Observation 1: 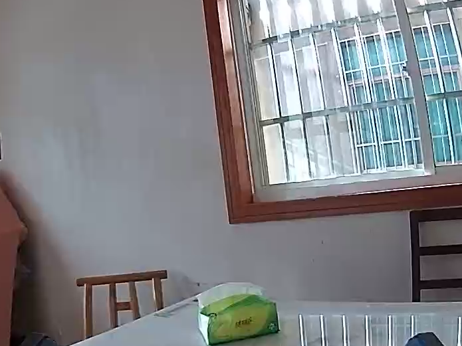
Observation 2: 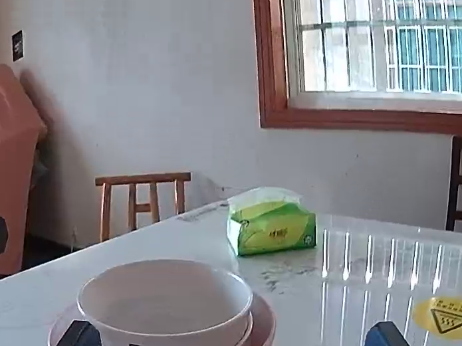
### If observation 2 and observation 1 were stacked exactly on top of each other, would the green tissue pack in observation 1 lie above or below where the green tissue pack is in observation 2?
below

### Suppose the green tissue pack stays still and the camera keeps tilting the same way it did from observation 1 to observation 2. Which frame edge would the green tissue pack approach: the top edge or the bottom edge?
the top edge

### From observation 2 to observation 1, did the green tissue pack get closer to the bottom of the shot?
yes

